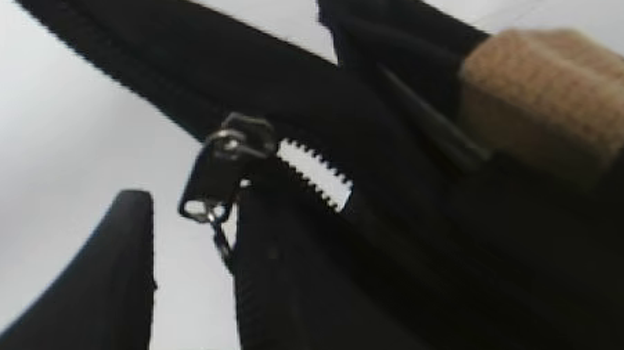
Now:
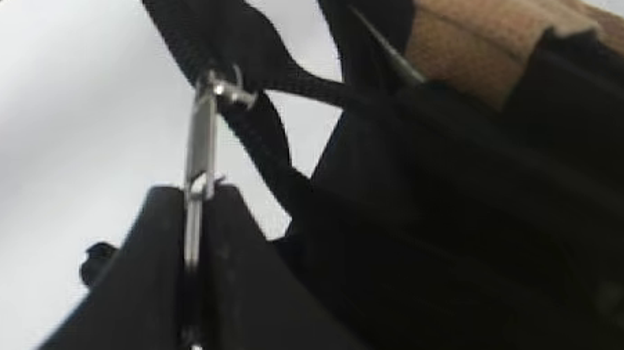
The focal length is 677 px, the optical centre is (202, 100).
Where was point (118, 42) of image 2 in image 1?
[81, 109]
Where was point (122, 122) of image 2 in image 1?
[87, 200]
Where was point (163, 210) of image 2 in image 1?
on the gripper
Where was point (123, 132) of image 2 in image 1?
[89, 211]
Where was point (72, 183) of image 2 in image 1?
[33, 272]
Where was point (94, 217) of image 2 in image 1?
hidden
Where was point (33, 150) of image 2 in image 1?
out of view
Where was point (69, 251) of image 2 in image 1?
out of view
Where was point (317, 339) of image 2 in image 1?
on the gripper
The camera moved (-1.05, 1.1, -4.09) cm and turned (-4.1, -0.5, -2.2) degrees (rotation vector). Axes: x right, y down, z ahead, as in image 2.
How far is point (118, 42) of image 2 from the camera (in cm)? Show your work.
In image 1: (81, 109)
Lens distortion: small
With the camera's turn undone = (81, 109) rotated by (4.1, 0.5, 2.2) degrees = (88, 56)
Parallax in x = 88 − 118 = -30 px
Pixels from centre = 88 − 202 = -114 px
Depth = (focal length × move right − pixels from centre × move ahead) / parallax = (677 × (-1.05) − (-114) × (-4.09)) / (-30) = (-710.85 − 466.26) / (-30) = -1177.11 / (-30) = 39.2 cm
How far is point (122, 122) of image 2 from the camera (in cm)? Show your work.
In image 1: (87, 200)
Lens distortion: small
With the camera's turn undone = (87, 200) rotated by (4.1, 0.5, 2.2) degrees = (91, 147)
Parallax in x = 91 − 122 = -31 px
Pixels from centre = 91 − 202 = -111 px
Depth = (focal length × move right − pixels from centre × move ahead) / parallax = (677 × (-1.05) − (-111) × (-4.09)) / (-31) = (-710.85 − 453.99) / (-31) = -1164.84 / (-31) = 37.6 cm
